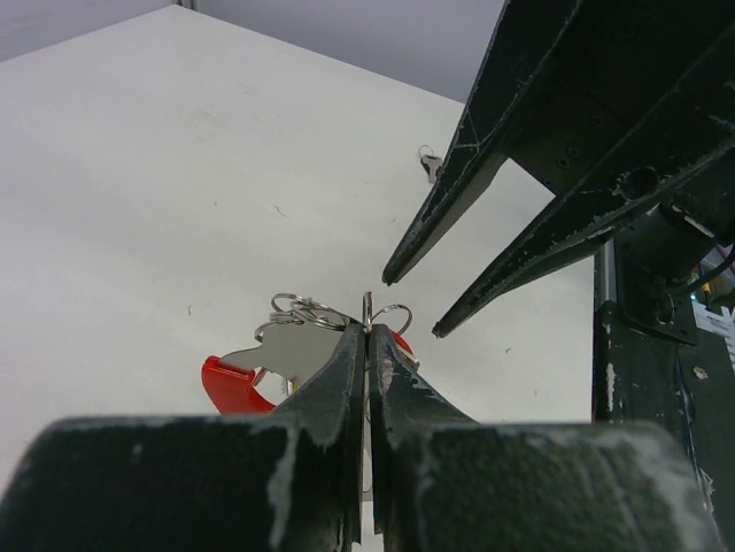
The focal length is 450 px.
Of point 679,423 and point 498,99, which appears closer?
point 498,99

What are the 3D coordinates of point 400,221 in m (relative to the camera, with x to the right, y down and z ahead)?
(0.026, -0.054, 0.448)

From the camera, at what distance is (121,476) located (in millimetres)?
31

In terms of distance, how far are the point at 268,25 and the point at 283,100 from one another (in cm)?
27.1

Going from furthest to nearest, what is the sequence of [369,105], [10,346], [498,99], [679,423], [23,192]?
[369,105] → [23,192] → [679,423] → [10,346] → [498,99]

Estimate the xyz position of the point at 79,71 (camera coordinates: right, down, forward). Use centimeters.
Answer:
(-35.0, -24.1, 52.6)

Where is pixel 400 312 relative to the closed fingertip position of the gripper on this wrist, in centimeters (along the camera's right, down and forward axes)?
(2.3, 1.1, 21.9)

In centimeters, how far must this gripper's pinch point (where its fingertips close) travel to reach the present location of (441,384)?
19.7

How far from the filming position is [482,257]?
437mm

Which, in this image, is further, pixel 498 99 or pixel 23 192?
pixel 23 192

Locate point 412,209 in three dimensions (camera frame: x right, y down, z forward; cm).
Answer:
(4.0, -6.8, 46.6)

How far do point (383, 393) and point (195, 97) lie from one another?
55.4 cm

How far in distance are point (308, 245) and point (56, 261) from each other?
194 mm

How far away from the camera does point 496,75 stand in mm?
130

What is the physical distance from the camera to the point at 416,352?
1.128 ft

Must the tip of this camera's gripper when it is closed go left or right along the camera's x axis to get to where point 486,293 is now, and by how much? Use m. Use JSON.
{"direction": "right", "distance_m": 0.039}

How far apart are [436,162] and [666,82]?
16.51 inches

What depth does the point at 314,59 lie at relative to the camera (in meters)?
0.676

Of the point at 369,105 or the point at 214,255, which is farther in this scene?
the point at 369,105

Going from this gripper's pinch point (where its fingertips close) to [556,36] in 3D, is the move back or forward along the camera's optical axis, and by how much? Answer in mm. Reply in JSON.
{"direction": "back", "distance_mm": 33}

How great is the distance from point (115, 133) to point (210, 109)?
11.1cm

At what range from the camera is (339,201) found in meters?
0.452

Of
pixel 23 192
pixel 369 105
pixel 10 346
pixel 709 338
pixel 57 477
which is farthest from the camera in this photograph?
pixel 369 105

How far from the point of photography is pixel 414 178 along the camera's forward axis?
50.6 cm

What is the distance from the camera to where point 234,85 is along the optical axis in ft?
1.882

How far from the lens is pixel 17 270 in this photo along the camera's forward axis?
1.067ft

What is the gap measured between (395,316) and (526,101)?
25.0 cm
